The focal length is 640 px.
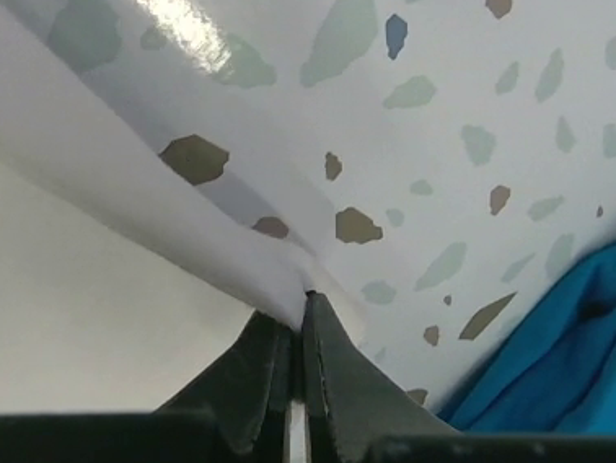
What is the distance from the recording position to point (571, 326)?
246 millimetres

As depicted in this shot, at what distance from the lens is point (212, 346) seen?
192 mm

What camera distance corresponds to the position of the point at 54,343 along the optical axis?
6.63 inches

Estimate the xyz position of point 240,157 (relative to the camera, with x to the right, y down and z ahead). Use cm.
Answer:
(-1.7, -1.9, 16.2)

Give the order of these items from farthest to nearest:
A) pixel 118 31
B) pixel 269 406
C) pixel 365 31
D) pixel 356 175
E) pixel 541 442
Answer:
pixel 356 175 > pixel 365 31 > pixel 118 31 > pixel 269 406 > pixel 541 442

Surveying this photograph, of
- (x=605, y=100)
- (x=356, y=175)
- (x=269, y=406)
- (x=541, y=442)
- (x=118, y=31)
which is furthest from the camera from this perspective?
(x=605, y=100)

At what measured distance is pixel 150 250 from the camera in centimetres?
16.5

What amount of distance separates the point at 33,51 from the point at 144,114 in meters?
0.027

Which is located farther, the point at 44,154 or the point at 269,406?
the point at 44,154

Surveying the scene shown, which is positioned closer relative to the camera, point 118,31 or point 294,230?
point 118,31

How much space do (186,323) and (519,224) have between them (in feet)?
0.383

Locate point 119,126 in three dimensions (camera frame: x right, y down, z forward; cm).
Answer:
(-4.3, -2.4, 14.4)

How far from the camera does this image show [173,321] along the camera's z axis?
0.181 metres

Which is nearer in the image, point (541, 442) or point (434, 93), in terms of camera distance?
point (541, 442)

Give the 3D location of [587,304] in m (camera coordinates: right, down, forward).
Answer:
(0.106, 0.028, 0.244)

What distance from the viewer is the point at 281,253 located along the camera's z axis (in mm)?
177

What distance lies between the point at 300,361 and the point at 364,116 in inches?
3.37

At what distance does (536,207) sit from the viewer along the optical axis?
0.720ft

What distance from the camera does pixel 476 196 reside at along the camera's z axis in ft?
0.670

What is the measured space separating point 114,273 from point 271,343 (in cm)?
7.4

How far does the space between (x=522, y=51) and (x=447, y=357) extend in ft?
0.384

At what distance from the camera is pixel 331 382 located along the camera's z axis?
89 millimetres

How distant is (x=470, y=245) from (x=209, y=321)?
90 mm
